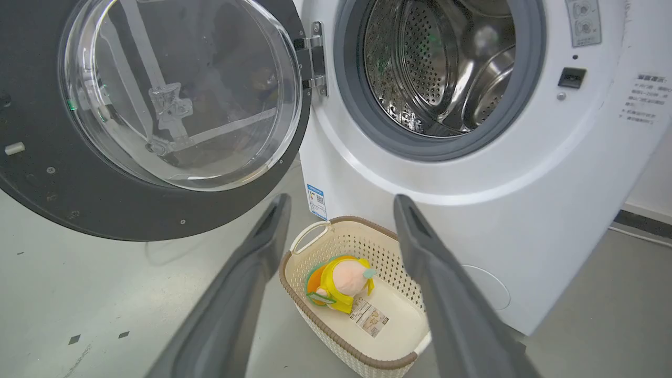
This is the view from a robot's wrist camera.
- how far is the surface at (x=500, y=32) from the surface at (x=378, y=143) in real life
- 419 mm
- So how far away from us is the surface at (x=602, y=136) in this picture?
- 272 mm
- How far into the scene is the surface at (x=471, y=58), counting from the camera?
- 661 mm
- Does the surface at (x=500, y=32) lie farther from the camera than the surface at (x=543, y=279)?
- yes
- Please report the distance between the lens and the surface at (x=378, y=143).
- 525 mm
- Quick one: depth of the surface at (x=483, y=134)?
- 378 mm
